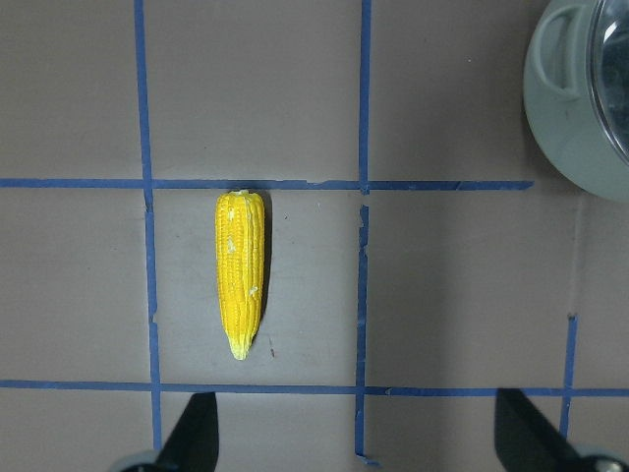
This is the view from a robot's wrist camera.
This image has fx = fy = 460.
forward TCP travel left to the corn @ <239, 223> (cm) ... 30.2
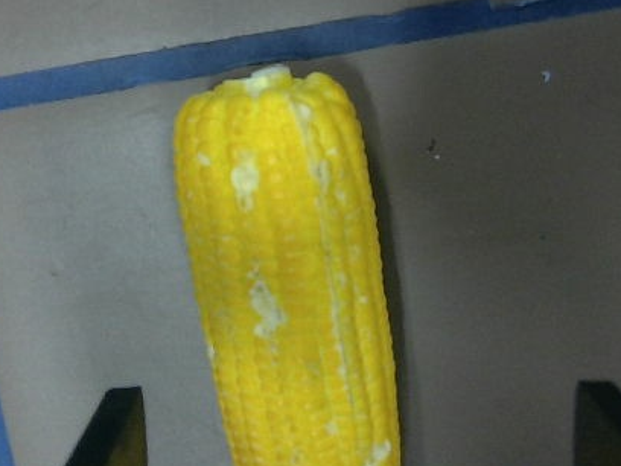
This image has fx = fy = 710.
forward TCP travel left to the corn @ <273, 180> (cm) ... 1.0
